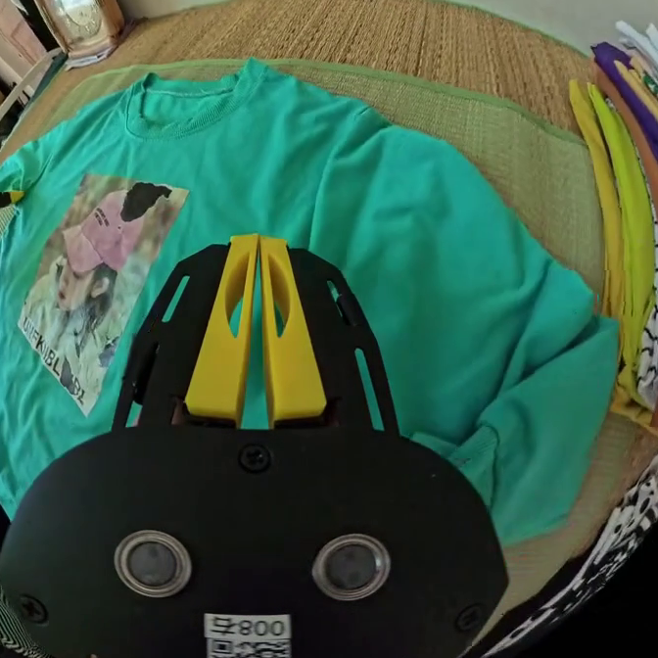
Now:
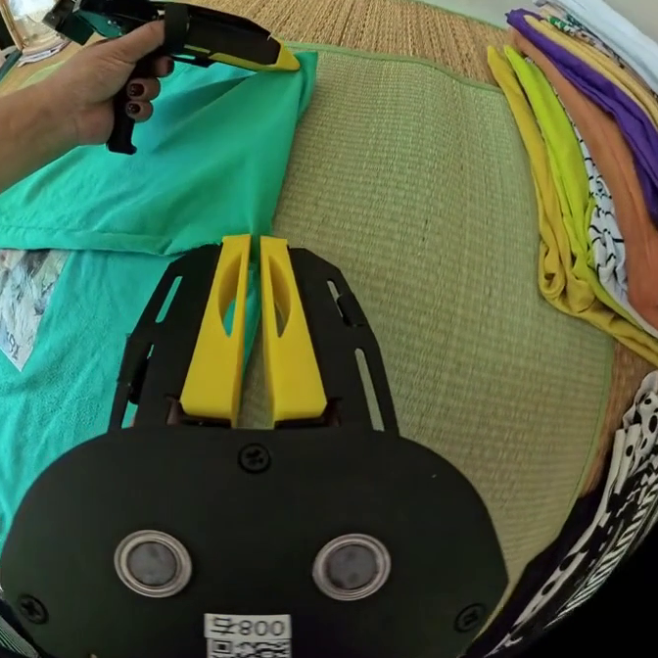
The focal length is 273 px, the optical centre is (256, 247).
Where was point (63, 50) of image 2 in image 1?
[109, 56]
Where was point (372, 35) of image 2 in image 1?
[451, 62]
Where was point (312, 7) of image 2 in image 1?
[382, 19]
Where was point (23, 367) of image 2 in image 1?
[88, 411]
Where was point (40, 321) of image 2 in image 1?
[104, 371]
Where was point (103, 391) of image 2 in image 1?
hidden
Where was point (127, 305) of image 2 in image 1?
hidden
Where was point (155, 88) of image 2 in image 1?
moved
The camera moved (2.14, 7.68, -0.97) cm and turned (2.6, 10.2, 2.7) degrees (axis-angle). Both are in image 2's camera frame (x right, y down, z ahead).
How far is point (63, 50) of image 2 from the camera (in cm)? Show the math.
Same point in image 1: (109, 56)
Lens distortion: too large to triangulate
Depth by eye: about 56.1 cm
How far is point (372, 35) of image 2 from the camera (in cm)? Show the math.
Same point in image 1: (451, 62)
Lens distortion: too large to triangulate
Depth by eye: about 32.3 cm
